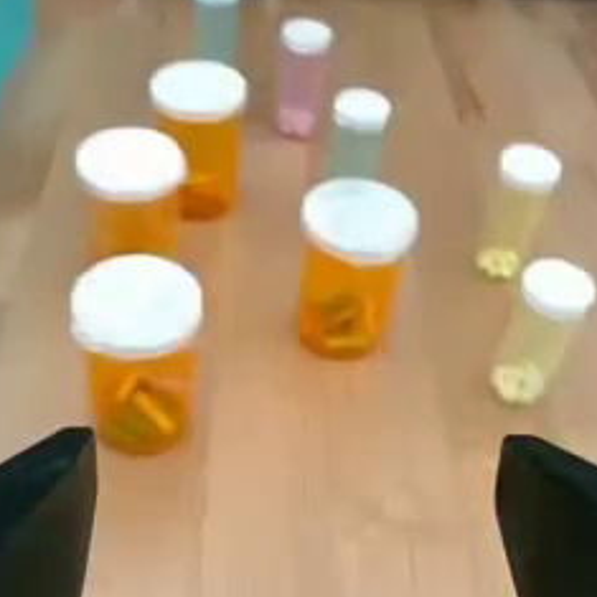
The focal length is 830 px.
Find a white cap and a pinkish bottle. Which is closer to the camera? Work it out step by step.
White cap: at (135, 295), depth ≈ 28.9 cm
Pinkish bottle: at (306, 34), depth ≈ 44.2 cm
Depths: 28.9 < 44.2
Closer to the camera: white cap
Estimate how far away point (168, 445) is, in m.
0.321
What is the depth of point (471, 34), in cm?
58.6
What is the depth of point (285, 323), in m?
0.374
